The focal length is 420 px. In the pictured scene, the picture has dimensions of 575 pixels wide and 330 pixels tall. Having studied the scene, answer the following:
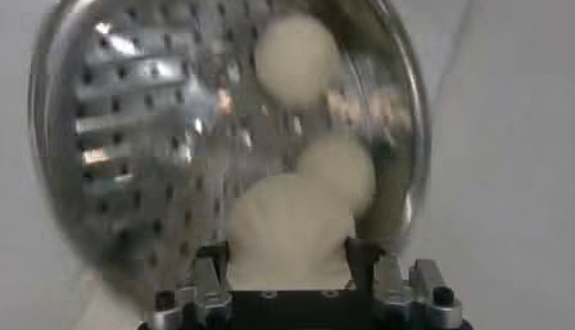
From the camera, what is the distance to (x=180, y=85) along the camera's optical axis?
33.3cm

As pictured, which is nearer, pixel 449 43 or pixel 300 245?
pixel 300 245

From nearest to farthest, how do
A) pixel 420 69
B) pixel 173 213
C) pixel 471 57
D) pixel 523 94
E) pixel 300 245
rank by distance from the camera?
pixel 300 245, pixel 173 213, pixel 420 69, pixel 523 94, pixel 471 57

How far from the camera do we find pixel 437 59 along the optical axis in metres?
0.68

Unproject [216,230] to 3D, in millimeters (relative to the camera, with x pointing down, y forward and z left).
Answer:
(52, 334, 57)

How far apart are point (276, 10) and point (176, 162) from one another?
0.541ft

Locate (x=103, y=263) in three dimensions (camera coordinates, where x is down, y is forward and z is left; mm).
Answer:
(64, 270, 120)

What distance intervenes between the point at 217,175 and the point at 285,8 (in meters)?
0.17

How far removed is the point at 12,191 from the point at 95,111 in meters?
0.17

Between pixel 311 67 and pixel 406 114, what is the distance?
0.10 meters

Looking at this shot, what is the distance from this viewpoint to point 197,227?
328mm

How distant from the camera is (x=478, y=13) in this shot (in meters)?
0.71

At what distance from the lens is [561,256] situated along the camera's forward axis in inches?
16.55

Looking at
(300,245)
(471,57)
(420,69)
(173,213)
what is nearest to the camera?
(300,245)

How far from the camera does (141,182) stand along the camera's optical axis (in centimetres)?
31.1

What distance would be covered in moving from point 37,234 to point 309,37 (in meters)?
0.32

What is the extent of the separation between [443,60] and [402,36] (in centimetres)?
37.0

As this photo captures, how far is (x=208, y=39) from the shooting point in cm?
34.8

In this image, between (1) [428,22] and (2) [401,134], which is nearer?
(2) [401,134]

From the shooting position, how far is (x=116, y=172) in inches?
11.91

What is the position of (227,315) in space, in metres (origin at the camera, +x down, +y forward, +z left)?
(0.053, 0.149, 0.021)

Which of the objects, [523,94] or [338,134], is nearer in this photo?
[338,134]

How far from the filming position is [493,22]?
672mm
